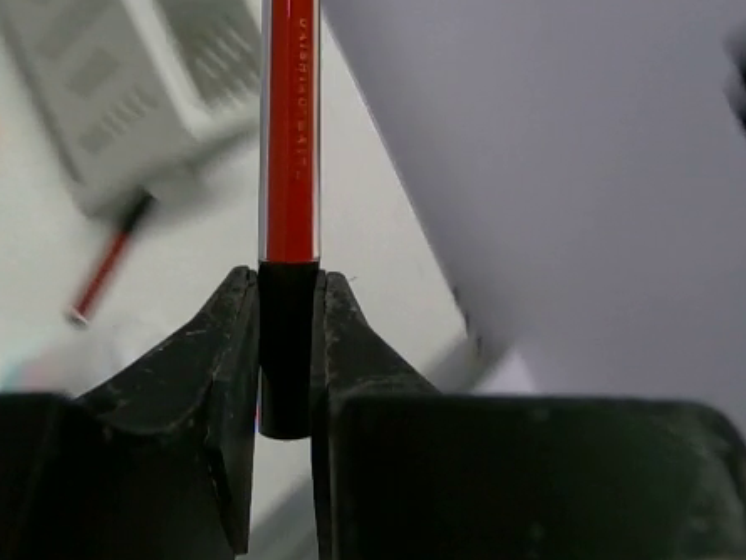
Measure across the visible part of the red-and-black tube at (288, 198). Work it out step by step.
Real size: about 1.3 cm
Edge pixels: (259, 198), (320, 199)
Size in the image = sqrt((320 - 259)^2 + (199 - 198)^2) = 61 px
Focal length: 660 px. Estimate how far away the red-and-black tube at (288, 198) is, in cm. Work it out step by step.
Distance = focal length * real size / size in the image = 660 * 1.3 / 61 = 14.1 cm
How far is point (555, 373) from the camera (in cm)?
71.1
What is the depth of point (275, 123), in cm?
14.1
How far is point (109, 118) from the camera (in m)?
0.384
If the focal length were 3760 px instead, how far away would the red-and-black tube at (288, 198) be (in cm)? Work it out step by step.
Distance = focal length * real size / size in the image = 3760 * 1.3 / 61 = 80.1 cm
